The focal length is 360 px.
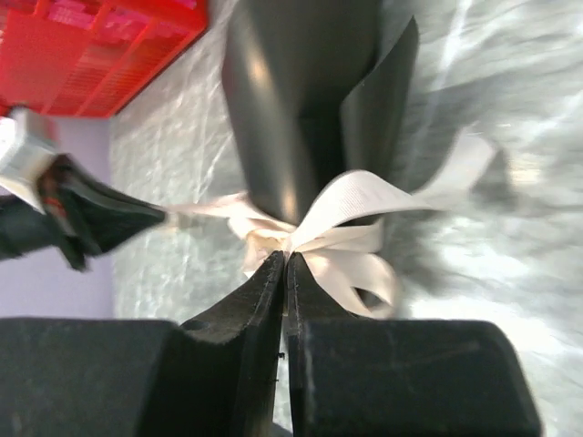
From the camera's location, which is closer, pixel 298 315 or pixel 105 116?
pixel 298 315

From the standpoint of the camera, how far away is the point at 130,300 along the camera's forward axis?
0.641m

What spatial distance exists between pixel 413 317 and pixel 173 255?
1.220ft

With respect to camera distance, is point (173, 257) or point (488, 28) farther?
point (173, 257)

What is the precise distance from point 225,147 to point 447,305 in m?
0.290

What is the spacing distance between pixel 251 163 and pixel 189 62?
1.021ft

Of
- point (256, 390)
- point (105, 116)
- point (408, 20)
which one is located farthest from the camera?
point (105, 116)

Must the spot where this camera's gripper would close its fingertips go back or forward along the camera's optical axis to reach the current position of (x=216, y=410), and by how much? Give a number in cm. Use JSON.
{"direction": "back", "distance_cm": 10.2}

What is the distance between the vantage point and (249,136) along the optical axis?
0.742 feet

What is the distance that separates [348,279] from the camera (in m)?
0.229

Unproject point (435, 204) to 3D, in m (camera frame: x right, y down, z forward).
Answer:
(0.079, -0.007, 0.206)

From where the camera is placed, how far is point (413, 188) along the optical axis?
0.801 ft

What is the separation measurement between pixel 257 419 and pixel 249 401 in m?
0.015

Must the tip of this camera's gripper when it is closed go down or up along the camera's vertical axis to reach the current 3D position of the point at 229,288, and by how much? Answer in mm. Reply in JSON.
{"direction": "down", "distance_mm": 64}

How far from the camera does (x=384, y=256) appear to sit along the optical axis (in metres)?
0.261

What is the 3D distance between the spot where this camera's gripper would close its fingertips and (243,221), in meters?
0.117

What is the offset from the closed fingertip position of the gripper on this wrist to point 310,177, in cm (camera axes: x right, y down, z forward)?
(1.2, -4.2, 6.9)

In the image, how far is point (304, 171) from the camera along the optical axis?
0.710 feet

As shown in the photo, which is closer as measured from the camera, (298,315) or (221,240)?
(298,315)

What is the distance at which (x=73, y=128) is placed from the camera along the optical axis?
70.0cm

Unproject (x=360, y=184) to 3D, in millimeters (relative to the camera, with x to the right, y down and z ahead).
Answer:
(29, -15, 171)

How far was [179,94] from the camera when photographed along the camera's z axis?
1.617 feet

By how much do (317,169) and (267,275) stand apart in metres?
0.116

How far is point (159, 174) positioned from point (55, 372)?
1.802ft

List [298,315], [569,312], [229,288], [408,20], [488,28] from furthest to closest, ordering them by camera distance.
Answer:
[229,288] → [408,20] → [488,28] → [569,312] → [298,315]

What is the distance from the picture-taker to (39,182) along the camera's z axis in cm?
28.5

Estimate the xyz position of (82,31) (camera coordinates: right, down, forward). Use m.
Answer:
(-0.241, -0.206, 0.394)
